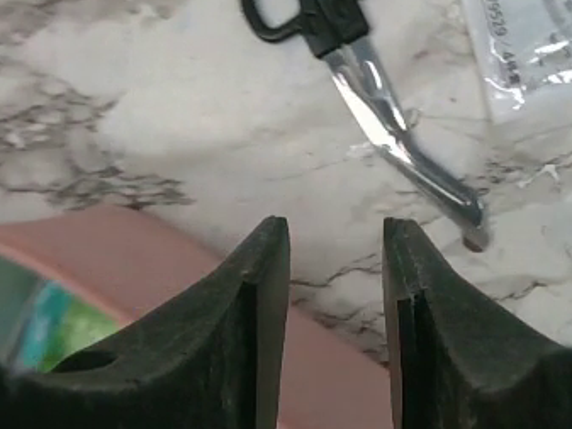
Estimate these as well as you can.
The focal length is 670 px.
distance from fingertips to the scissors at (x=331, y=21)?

around 14.2 centimetres

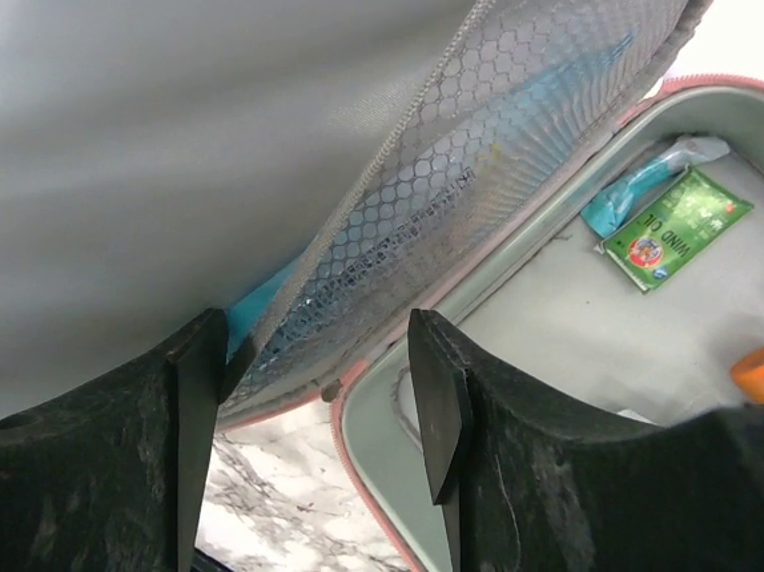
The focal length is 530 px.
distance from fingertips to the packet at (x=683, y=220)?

around 20.4 centimetres

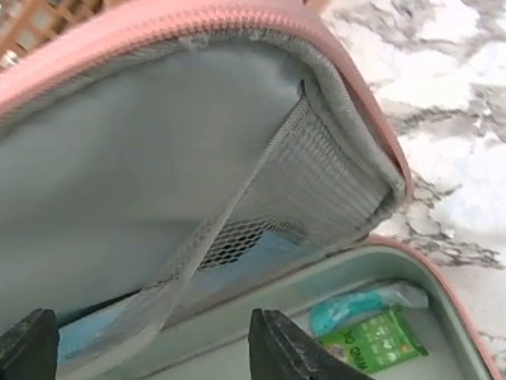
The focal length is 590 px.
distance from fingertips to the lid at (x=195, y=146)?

around 4.9 centimetres

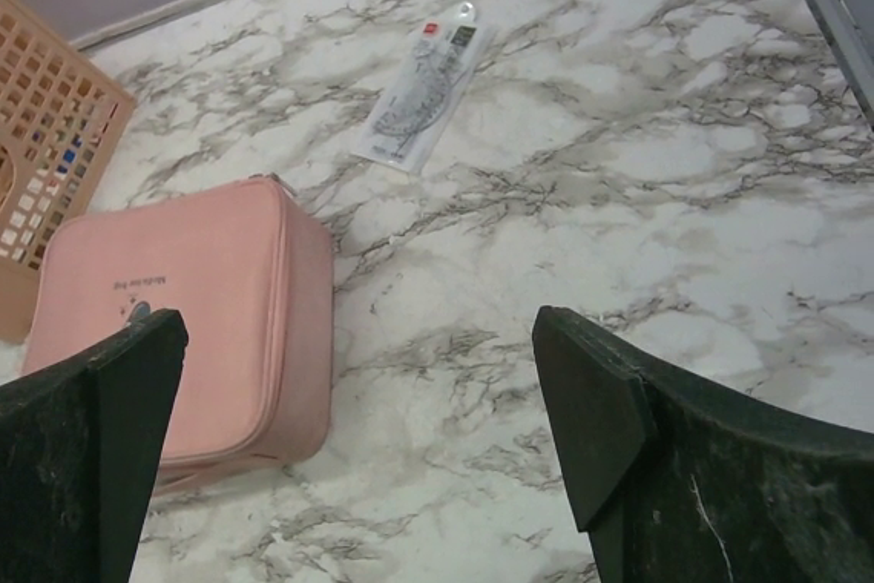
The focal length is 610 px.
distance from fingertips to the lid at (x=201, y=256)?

around 36.1 centimetres

